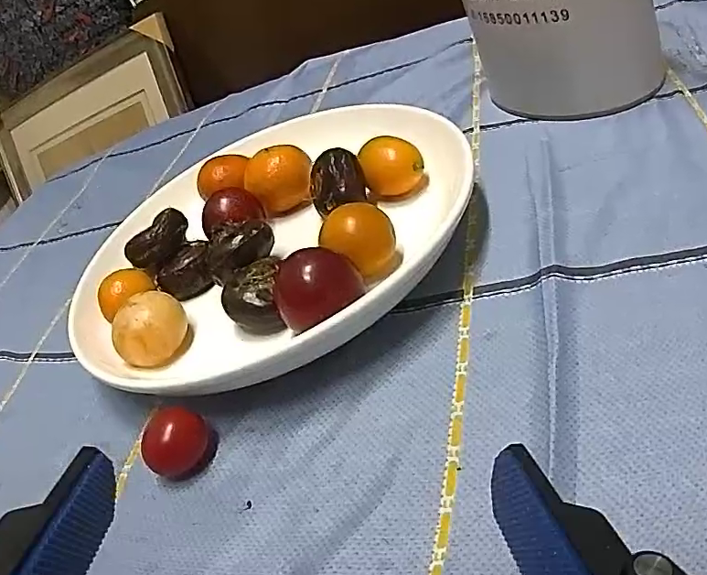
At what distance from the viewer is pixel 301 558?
189 millimetres

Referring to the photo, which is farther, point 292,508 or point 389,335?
point 389,335

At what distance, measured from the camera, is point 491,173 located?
33.3 cm

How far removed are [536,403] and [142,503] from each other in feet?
0.581

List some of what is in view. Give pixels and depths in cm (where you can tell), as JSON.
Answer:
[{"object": "plate", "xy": [430, 239]}, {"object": "tomato", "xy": [174, 442], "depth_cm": 22.5}]

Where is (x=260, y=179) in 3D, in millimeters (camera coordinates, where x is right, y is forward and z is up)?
(-58, 349, 69)

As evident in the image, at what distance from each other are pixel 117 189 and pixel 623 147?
493mm

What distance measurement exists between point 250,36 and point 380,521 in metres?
1.153

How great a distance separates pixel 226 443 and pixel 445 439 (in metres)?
0.101

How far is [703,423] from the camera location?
0.168m

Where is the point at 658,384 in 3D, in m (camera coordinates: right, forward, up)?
(0.115, 0.188, -0.035)

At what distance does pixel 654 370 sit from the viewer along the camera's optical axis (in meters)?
0.193

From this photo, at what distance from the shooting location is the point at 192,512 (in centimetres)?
22.0

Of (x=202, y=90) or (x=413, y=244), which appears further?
(x=202, y=90)

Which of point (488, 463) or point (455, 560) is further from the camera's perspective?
point (488, 463)

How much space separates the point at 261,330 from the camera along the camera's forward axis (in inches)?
11.16

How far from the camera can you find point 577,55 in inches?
12.46

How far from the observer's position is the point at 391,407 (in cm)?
22.9
